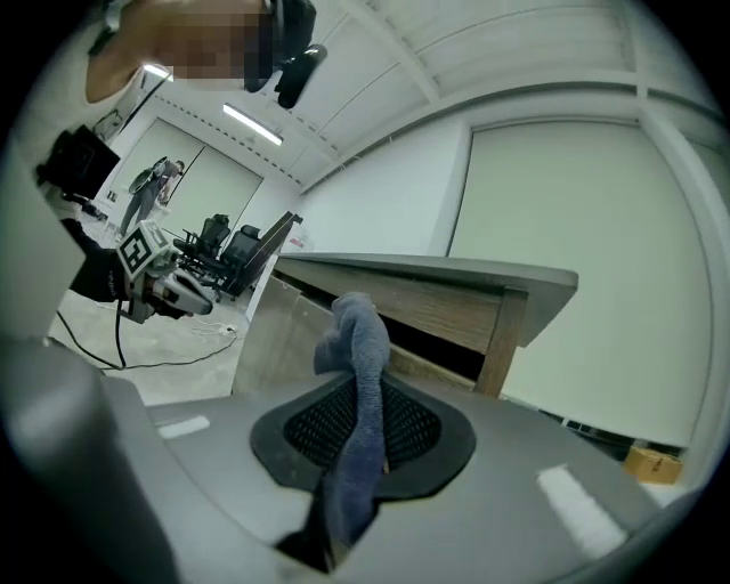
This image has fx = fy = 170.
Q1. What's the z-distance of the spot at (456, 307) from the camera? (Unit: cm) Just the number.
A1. 13.6

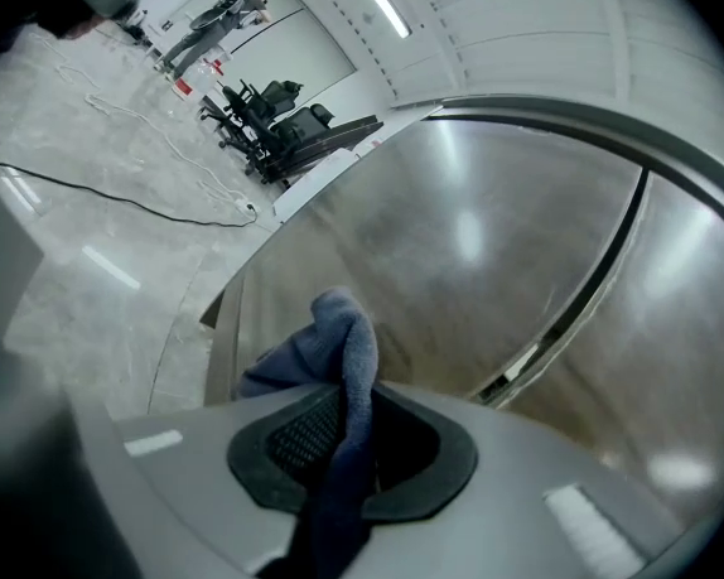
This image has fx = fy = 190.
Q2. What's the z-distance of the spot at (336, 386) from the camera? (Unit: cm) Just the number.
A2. 9.4

